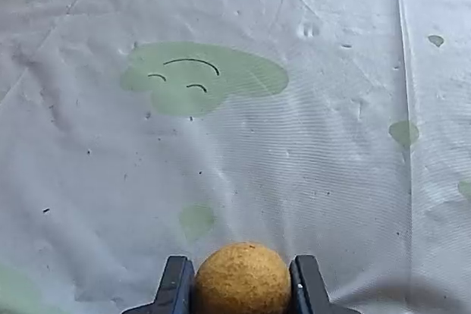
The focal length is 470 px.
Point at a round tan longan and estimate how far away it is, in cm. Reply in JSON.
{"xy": [241, 293], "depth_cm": 10.5}
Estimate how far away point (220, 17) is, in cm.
21.2
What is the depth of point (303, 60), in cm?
18.7
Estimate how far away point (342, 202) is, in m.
0.141
